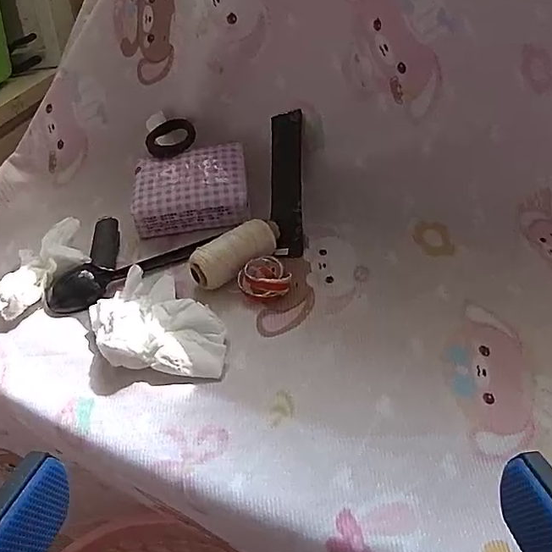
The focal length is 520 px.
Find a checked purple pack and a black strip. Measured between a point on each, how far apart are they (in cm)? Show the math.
Checked purple pack: at (194, 189), depth ≈ 31.2 cm
Black strip: at (287, 176), depth ≈ 31.3 cm
Gap in the image plane ≈ 5.8 cm
Depth gap = 31.3 − 31.2 = 0.1 cm
Distance = √(gap in the image plane² + depth gap²) = √(5.8² + 0.1²) = 5.8 cm
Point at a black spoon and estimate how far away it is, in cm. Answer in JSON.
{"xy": [88, 286], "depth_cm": 28.6}
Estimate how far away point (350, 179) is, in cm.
31.8
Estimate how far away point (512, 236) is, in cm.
29.7
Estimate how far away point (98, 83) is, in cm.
34.3
